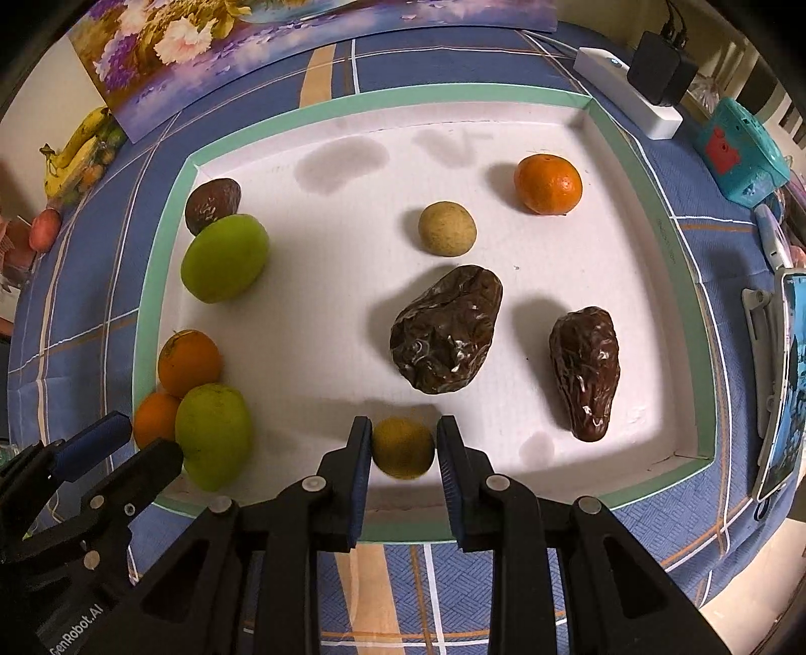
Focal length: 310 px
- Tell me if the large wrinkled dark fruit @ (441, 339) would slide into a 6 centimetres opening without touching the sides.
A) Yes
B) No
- A)
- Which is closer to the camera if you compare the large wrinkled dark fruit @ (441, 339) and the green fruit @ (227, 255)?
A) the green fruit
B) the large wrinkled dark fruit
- B)
